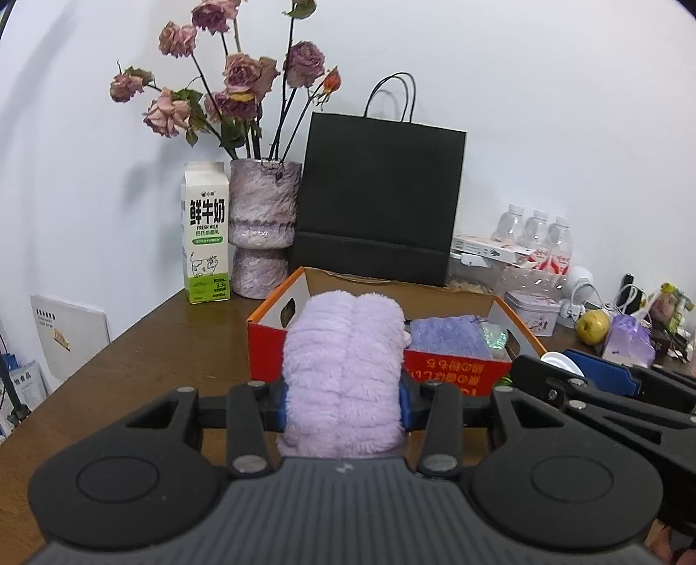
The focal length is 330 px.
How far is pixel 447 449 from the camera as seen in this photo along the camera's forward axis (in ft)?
0.212

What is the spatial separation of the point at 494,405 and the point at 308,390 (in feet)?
0.201

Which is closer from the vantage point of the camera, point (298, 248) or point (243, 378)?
point (243, 378)

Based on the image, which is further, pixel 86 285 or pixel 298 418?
pixel 86 285

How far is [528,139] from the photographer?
0.541 metres

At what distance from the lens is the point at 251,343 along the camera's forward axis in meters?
0.315

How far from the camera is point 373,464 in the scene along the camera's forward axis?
6.0cm

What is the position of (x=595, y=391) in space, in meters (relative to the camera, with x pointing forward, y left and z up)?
(0.099, -0.102, -0.041)

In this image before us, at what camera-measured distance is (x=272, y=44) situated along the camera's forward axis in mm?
507

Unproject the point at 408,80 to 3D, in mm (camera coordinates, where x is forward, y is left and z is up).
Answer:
(524, -120, 404)

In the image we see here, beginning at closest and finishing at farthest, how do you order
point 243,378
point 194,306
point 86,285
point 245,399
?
point 245,399
point 243,378
point 194,306
point 86,285

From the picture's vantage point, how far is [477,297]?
0.499 metres

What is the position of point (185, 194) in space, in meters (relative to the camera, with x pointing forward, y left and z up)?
(0.440, 0.246, 0.146)

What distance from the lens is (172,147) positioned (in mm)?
581

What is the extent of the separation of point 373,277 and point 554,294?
1.332 feet

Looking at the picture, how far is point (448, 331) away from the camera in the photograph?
389 millimetres

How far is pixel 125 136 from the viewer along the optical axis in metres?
0.570

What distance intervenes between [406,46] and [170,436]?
0.692 metres

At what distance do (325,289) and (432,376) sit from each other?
0.267m

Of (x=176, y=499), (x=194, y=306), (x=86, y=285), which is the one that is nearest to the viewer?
(x=176, y=499)

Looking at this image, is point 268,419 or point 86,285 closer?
point 268,419

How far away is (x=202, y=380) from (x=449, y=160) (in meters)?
0.459

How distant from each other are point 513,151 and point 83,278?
1111 millimetres
